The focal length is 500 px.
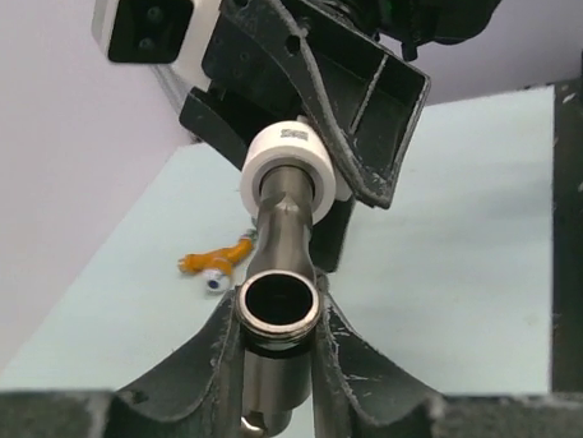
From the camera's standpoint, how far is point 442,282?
1.703 ft

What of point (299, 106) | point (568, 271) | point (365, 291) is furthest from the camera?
point (365, 291)

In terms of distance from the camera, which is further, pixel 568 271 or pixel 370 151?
pixel 568 271

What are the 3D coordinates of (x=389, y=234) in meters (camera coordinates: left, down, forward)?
(-0.119, 0.019, 0.606)

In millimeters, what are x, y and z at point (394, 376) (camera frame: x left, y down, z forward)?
(-18, 28, 86)

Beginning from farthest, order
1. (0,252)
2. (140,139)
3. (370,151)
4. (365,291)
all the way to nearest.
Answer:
(140,139), (0,252), (365,291), (370,151)

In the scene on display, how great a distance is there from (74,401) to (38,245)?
811 mm

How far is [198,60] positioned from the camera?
0.905 feet

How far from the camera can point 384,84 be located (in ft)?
0.77

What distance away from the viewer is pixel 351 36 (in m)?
0.23

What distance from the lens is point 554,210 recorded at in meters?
0.54

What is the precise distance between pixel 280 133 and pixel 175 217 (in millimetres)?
660

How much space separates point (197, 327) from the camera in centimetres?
60.7

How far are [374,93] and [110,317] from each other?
0.58 meters

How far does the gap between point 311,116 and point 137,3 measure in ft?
0.36

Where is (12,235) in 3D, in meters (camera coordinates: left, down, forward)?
(0.409, 0.024, 0.719)

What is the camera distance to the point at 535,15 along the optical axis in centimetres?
72.2

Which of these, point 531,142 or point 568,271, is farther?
point 531,142

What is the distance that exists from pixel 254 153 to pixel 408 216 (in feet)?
1.49

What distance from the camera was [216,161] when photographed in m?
0.93

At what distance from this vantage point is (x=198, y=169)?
3.072ft

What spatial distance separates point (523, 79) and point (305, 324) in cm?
79.0

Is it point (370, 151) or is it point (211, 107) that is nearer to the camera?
point (370, 151)
